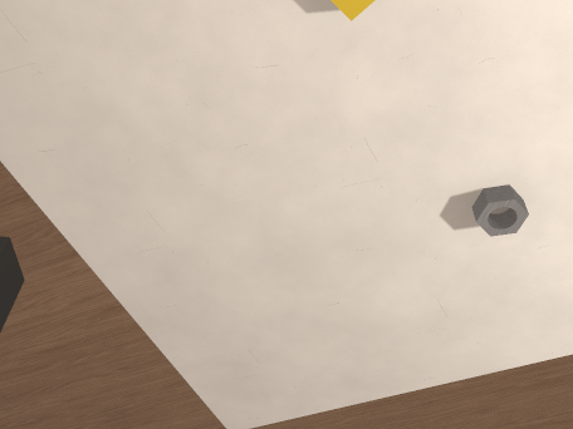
Input: Which side would I find the nut at <504, 218> on relative to my fingers, left or right?
Output: Right.
Input: How far forward until the jaws are level with the nut at <504, 218>?
Output: Approximately 30.1 cm.
Input: Distance from the jaw tips to point <396, 243> along the approach axis?
Output: Approximately 30.9 cm.
Input: left or right for point <396, 243>
Output: Right.
